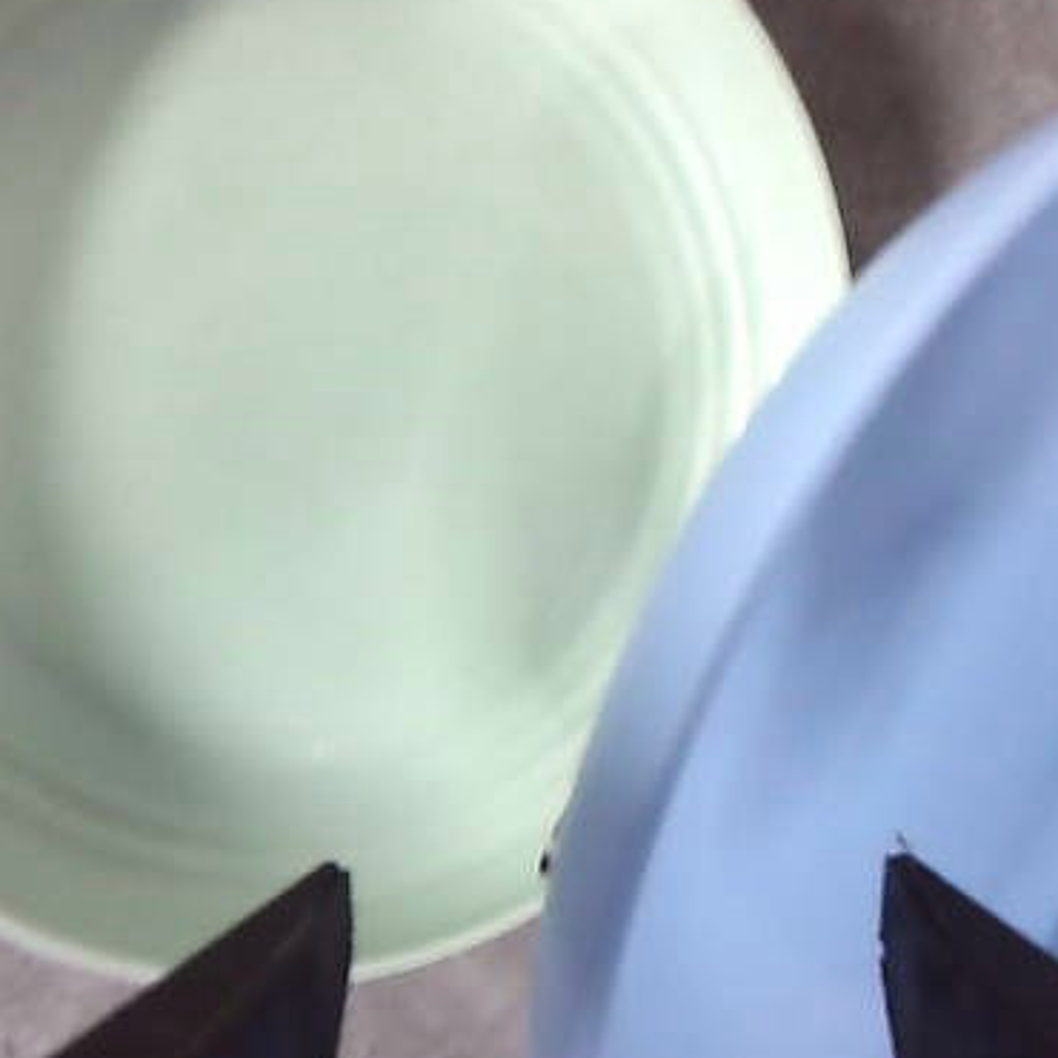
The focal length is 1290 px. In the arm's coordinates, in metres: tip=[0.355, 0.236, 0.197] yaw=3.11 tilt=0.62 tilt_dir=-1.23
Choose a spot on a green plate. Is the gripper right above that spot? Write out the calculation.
Green plate: pixel (218, 398)
Spot straight below the gripper: (619, 903)
Error right in the image: about -0.091 m
Error up in the image: about 0.083 m
Image right, in the arm's axes = (cos(yaw), sin(yaw)) = (cos(3.11), sin(3.11)) = (-1.000, 0.032)
Image up, in the arm's axes = (-sin(yaw), cos(yaw)) = (-0.032, -1.000)
Move = error right * image right + error up * image up = -0.091 * (-1.000, 0.032) + 0.083 * (-0.032, -1.000) = (0.088, -0.086) m
New position = tip + move = (0.355, 0.236) + (0.088, -0.086) = (0.443, 0.150) m
Length of the move = sqrt(0.088^2 + (-0.086)^2) = 0.123 m
Lined up (within 0.02 m)? 0.123 >= 0.02, so no
